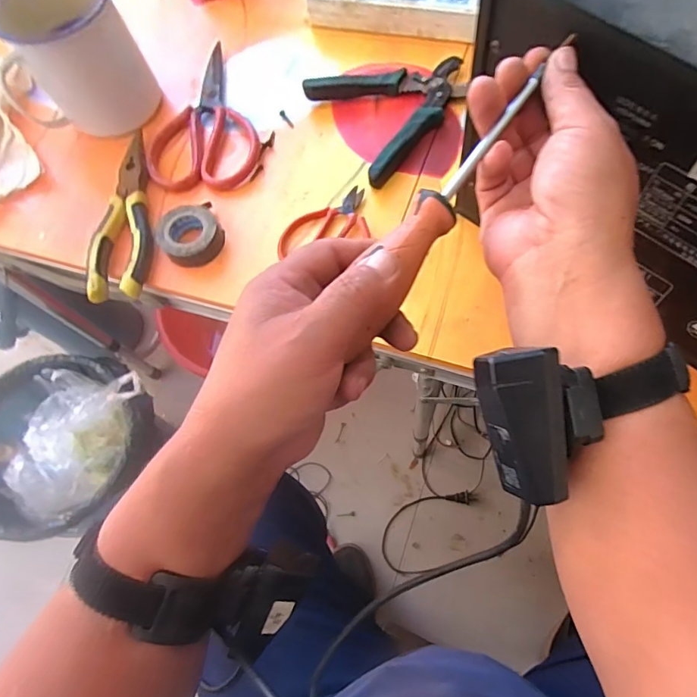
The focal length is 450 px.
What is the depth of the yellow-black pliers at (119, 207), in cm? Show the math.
Edges: (141, 131), (123, 294)
Real size across the line of sight ≈ 15.3 cm
Size in the image = √((141 - 123)² + (294 - 131)²) = 164 px
Distance = focal length × real size / size in the image = 450 × 15.3 / 164 = 42.0 cm
